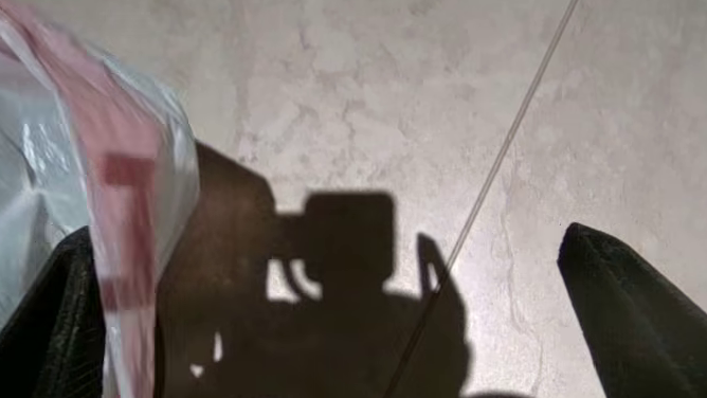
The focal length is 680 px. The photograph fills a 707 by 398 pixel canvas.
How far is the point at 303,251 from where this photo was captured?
1.199 ft

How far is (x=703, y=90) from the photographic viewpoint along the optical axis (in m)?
0.39

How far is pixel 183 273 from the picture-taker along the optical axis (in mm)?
363

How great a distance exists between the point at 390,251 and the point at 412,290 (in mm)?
24

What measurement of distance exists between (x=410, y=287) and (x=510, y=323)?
0.181 ft

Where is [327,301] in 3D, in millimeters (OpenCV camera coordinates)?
(-15, 55, 361)

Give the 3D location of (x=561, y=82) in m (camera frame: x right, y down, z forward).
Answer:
(0.109, -0.061, 0.384)

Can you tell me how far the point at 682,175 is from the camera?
0.38 meters

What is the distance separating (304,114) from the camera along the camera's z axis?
0.38 metres

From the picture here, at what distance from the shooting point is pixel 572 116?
380mm

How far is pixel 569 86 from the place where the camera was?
1.258 ft

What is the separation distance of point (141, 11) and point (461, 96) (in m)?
0.19

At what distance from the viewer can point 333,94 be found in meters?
0.38

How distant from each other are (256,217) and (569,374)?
0.18 meters

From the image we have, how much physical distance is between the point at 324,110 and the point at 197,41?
82 mm

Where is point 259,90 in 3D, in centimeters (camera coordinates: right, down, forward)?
(-5.3, -5.9, 38.1)

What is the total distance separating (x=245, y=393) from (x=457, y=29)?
22.8 cm

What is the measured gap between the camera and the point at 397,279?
0.36 meters
